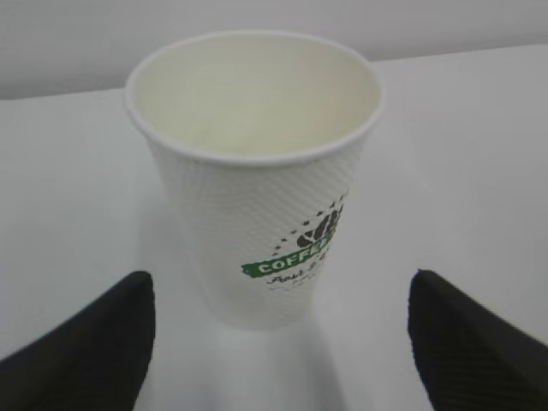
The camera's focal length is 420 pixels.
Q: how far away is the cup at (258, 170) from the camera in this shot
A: 11.2 cm
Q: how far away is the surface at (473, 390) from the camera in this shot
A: 8.1 cm
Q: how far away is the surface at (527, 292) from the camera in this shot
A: 21.9 cm
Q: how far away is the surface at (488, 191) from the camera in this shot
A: 27.7 cm
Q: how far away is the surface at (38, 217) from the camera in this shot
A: 25.1 cm
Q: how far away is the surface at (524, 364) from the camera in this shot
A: 7.2 cm
